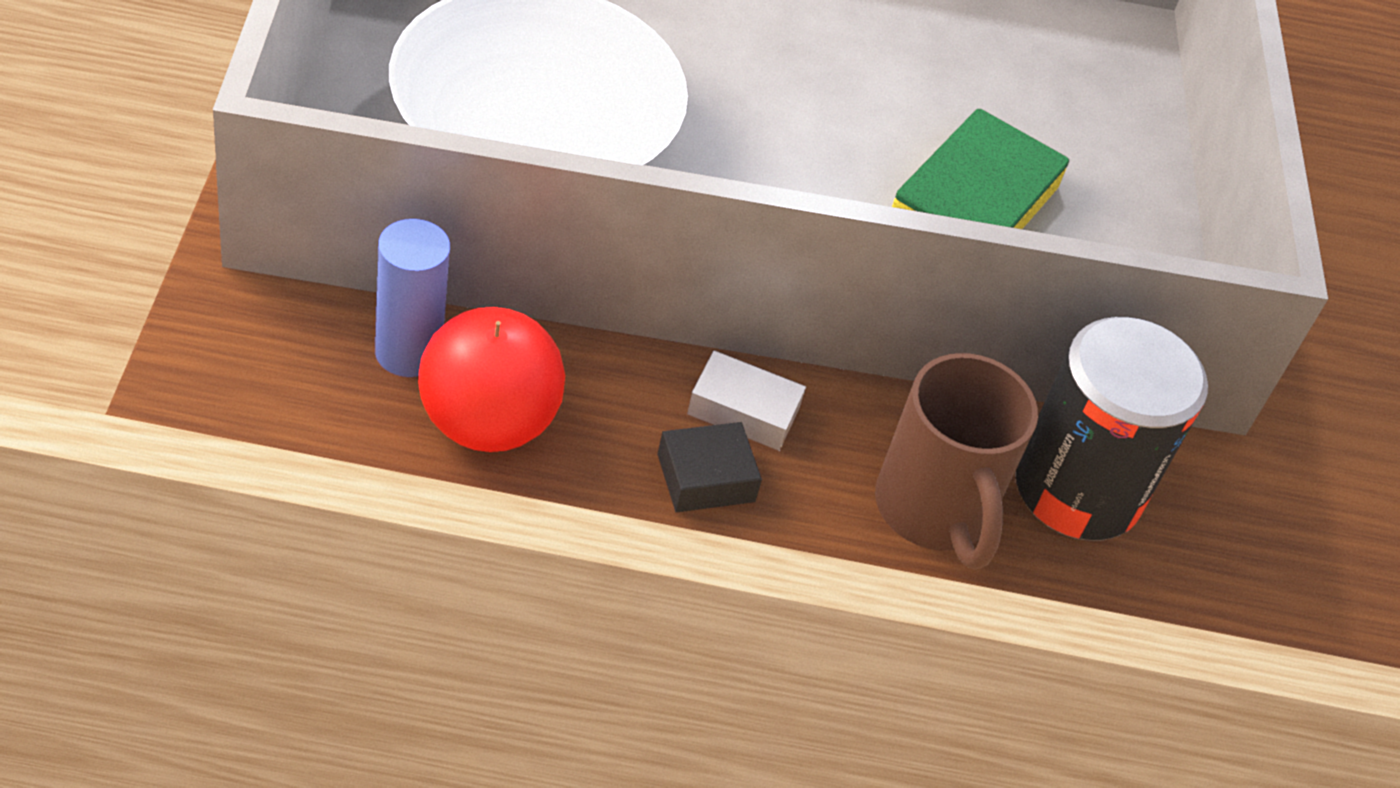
the block at pixel (746,399) camera distance (cm): 105.3
point (467,265) camera depth (cm): 106.3
the sponge at pixel (985,175) distance to camera (cm): 118.5
the cylinder at pixel (410,293) range from camera (cm): 99.8
point (743,431) range from camera (cm): 103.4
